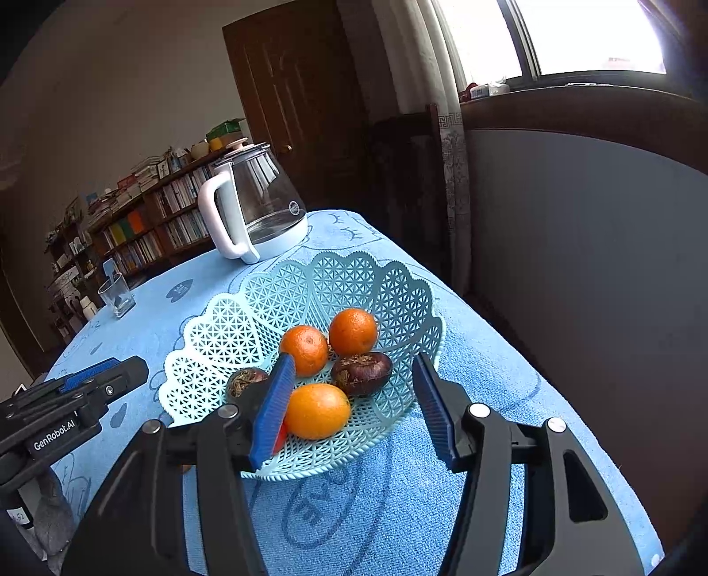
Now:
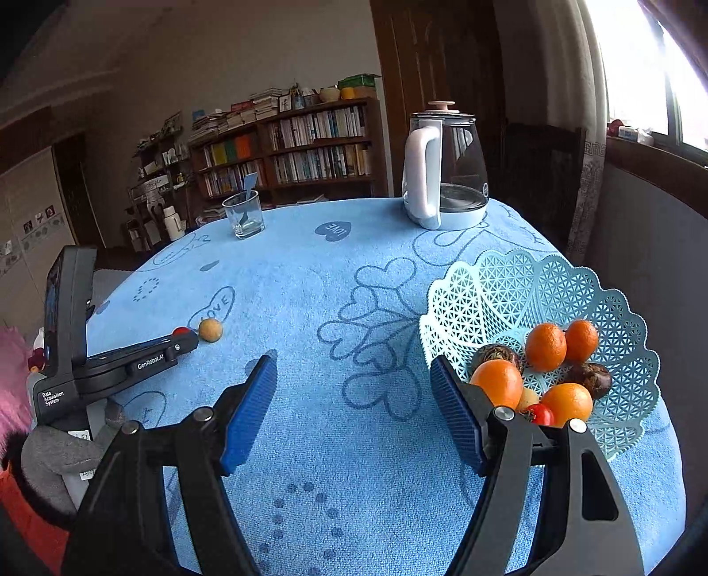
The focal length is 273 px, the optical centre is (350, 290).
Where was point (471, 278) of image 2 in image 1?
[238, 305]
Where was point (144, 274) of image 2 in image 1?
[58, 368]
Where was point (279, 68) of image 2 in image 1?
[153, 134]
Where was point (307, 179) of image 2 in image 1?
[199, 238]
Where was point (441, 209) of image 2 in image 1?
[256, 241]
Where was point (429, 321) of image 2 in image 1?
[184, 355]
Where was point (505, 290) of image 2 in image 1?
[280, 304]
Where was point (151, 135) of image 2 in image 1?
[56, 227]
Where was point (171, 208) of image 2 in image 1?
[86, 299]
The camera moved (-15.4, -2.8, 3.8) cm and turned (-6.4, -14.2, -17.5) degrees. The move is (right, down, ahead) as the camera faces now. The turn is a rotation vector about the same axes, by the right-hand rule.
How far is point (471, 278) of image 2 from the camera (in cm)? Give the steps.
In image 1: (238, 305)
Lens distortion: too large to triangulate
Depth ≈ 23.4 cm
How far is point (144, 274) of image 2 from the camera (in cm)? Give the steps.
In image 1: (58, 368)
Lens distortion: too large to triangulate
Depth ≈ 41.0 cm
